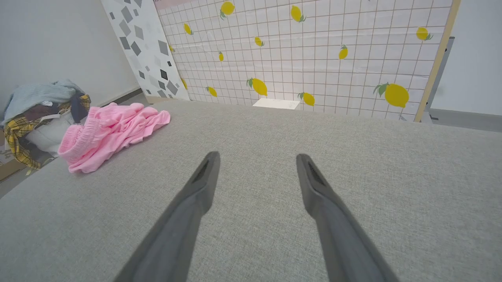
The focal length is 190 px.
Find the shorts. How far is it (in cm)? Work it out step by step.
Pixel: (113, 131)
Endpoints: (63, 158), (144, 107)
Span in pixels = √((144 - 63)² + (158 - 107)²) = 96 px
Real span ≈ 16.9 cm
Distance from the camera = focal length × real span / span in pixels = 190 × 16.9 / 96 = 33.4 cm
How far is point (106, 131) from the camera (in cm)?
34.6
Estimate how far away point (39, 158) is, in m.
1.239
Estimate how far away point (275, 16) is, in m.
0.762
